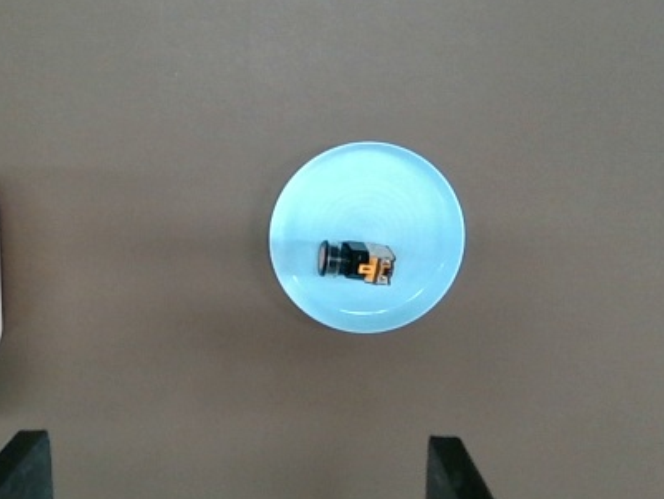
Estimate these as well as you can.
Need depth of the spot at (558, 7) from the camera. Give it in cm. 59.6 centimeters.
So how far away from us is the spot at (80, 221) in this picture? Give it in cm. 61.0 centimeters.
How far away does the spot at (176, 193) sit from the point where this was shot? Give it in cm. 61.0 centimeters.
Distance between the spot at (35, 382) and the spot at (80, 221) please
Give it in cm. 17.6 centimeters.
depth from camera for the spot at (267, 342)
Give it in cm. 64.7 centimeters.
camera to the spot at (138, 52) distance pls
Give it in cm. 58.0 centimeters.
